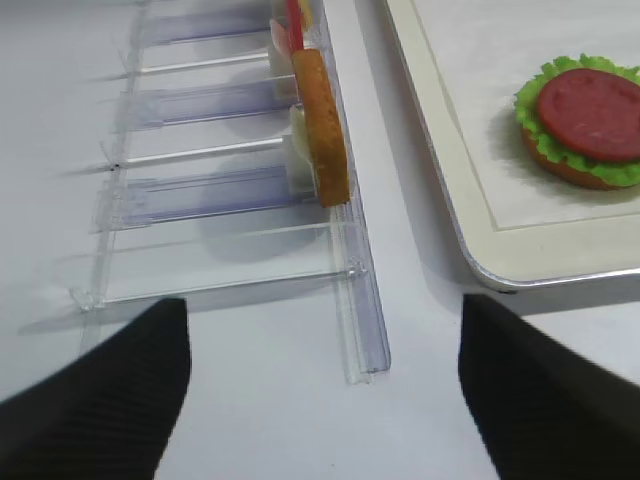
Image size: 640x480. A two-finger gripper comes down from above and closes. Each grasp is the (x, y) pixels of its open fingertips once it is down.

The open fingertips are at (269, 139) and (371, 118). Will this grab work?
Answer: Yes

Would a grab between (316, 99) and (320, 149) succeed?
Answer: No

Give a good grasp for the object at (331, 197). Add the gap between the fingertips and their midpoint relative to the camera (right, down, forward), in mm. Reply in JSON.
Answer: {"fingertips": [[284, 130], [351, 116]], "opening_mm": 42, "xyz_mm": [-2, -57, 297]}

